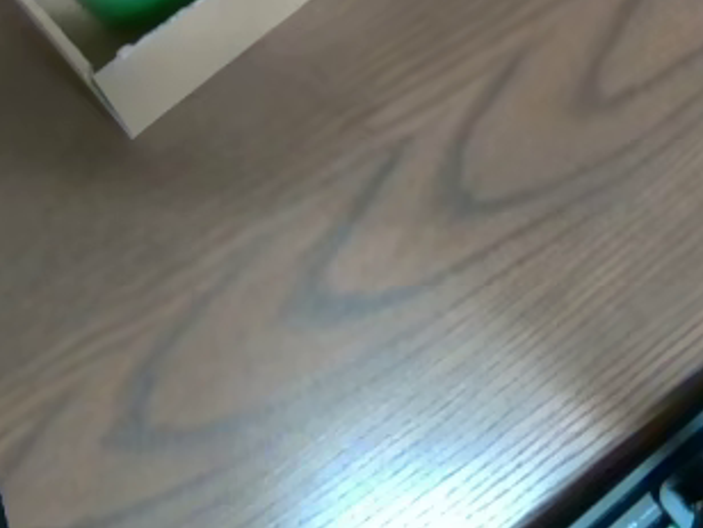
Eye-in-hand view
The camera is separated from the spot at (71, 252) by 37.8 cm.
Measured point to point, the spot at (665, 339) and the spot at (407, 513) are 16.8 cm apart.
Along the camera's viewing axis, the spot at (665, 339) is 40.5 cm out.
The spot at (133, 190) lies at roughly 38.5 cm from the camera.
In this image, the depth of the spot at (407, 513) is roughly 38.2 cm.
